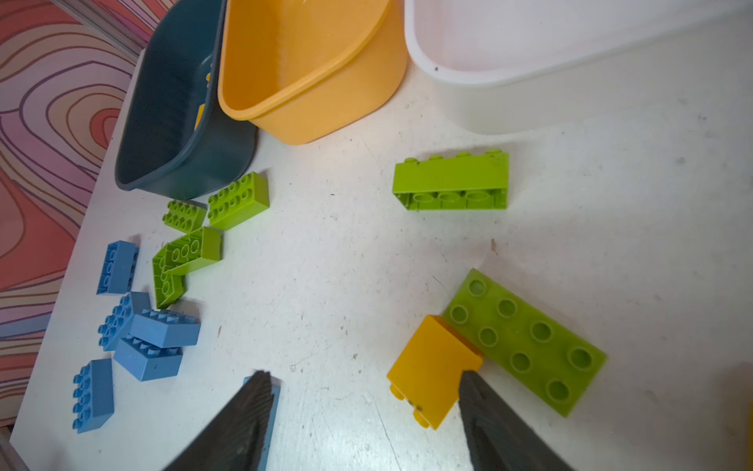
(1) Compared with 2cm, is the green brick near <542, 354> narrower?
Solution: No.
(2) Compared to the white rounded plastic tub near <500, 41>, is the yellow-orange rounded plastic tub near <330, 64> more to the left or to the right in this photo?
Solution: Left.
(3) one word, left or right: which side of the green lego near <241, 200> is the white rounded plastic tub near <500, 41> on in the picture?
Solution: Right.
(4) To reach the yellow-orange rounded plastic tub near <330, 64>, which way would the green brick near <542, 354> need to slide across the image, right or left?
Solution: Left.
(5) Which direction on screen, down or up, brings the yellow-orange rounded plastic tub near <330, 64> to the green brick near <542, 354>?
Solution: Down.
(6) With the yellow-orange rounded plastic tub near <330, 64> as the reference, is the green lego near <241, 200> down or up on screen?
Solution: Down.
